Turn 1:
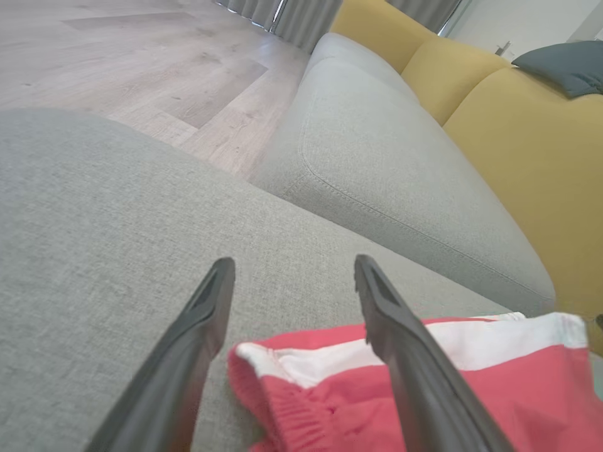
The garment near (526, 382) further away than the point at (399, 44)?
No
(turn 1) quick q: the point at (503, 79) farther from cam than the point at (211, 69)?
No
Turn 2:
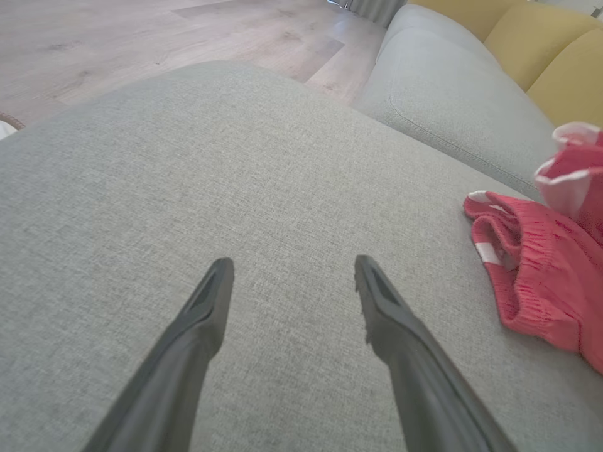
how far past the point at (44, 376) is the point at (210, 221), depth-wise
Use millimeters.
Approximately 69 millimetres
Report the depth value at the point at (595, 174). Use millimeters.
Approximately 175 millimetres
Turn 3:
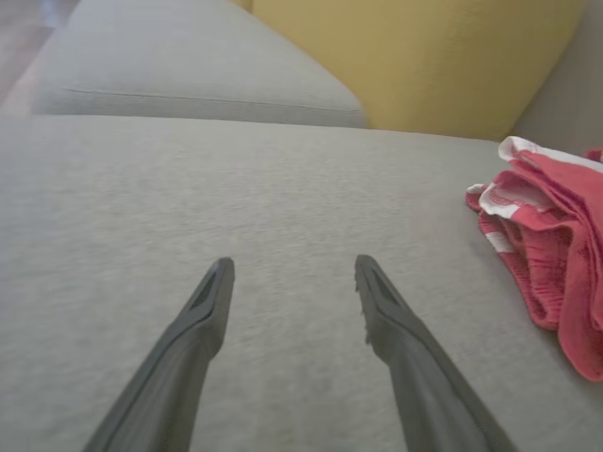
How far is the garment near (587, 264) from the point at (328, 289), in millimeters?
Approximately 145 millimetres
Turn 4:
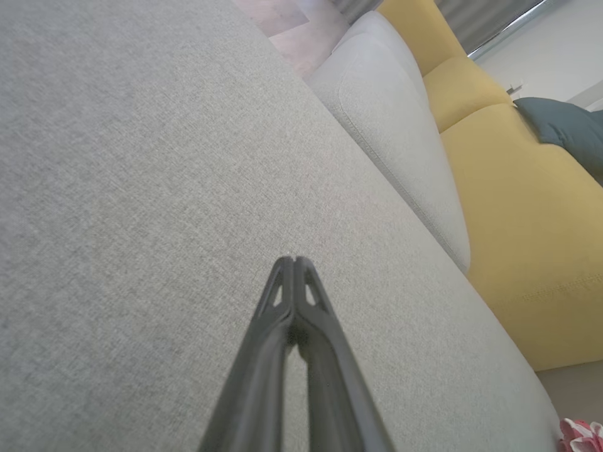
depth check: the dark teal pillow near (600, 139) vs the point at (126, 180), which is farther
The dark teal pillow near (600, 139)
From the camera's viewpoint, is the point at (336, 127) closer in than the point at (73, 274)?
No
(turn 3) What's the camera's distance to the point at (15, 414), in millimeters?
Approximately 94 millimetres
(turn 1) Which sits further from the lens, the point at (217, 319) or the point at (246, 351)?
The point at (246, 351)
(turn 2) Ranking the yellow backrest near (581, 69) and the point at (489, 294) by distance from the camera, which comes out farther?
The yellow backrest near (581, 69)
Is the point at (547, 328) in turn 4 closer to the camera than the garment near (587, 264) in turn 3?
No
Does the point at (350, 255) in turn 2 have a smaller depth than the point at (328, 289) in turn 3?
No
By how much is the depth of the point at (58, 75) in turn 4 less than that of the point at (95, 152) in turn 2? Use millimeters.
48 millimetres
